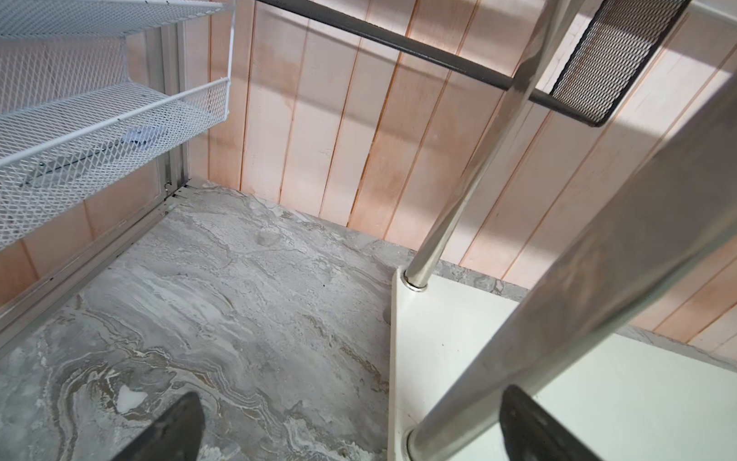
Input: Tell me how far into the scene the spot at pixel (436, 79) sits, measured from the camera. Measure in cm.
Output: 39.4
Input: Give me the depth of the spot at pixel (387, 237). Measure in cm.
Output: 50.8
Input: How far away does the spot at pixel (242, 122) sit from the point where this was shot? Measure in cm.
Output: 43.8
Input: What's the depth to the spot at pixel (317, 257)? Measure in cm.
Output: 41.5
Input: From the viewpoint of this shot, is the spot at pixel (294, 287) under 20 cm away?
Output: No.
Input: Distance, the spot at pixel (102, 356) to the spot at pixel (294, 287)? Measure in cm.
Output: 18.2
